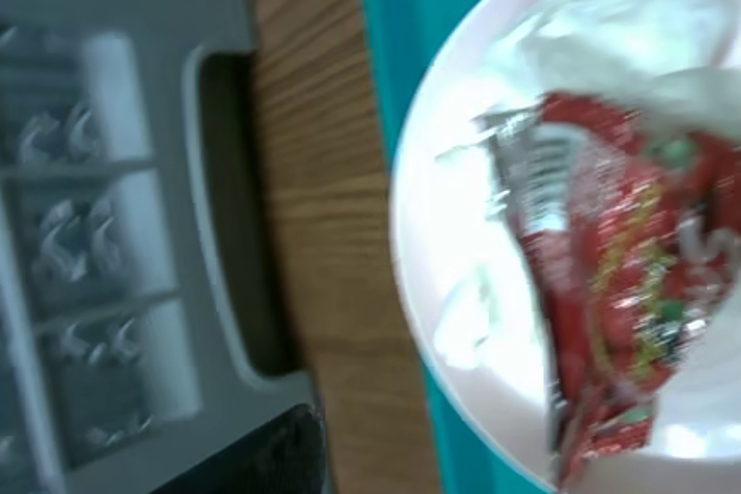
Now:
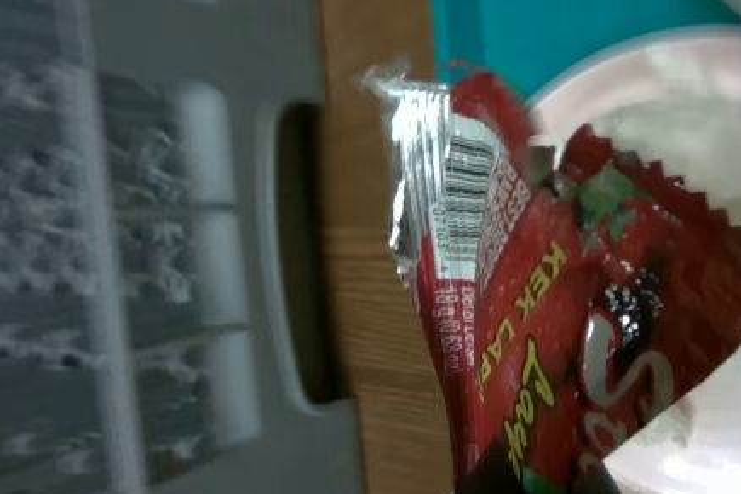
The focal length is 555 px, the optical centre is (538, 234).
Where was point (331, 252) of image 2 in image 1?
[275, 216]
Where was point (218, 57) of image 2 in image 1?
[123, 1]
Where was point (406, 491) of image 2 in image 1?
[371, 464]
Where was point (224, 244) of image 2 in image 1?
[146, 207]
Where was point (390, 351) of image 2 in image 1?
[343, 316]
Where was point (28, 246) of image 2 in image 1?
out of view
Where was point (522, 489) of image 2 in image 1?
on the gripper
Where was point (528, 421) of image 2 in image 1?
on the gripper
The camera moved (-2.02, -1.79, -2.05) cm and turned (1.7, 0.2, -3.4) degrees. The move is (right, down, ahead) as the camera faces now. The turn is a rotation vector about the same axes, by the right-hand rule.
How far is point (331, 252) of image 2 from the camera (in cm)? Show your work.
In image 1: (275, 216)
Lens distortion: small
With the camera's turn undone = (275, 216) rotated by (-1.7, -0.2, 3.4) degrees = (274, 217)
Shift in x = 274 − 331 = -57 px
Pixels from centre = 274 − 538 = -264 px
Depth = (focal length × move right − pixels from centre × move ahead) ÷ shift = (555 × (-2.02) − (-264) × (-2.05)) ÷ (-57) = (-1121.1 − 541.2) ÷ (-57) = -1662.3 ÷ (-57) = 29.2 cm
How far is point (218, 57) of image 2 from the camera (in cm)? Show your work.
In image 1: (123, 1)
Lens distortion: small
With the camera's turn undone = (123, 1) rotated by (-1.7, -0.2, 3.4) degrees = (139, -4)
Shift in x = 139 − 218 = -79 px
Pixels from centre = 139 − 538 = -399 px
Depth = (focal length × move right − pixels from centre × move ahead) ÷ shift = (555 × (-2.02) − (-399) × (-2.05)) ÷ (-79) = (-1121.1 − 817.95) ÷ (-79) = -1939.05 ÷ (-79) = 24.5 cm
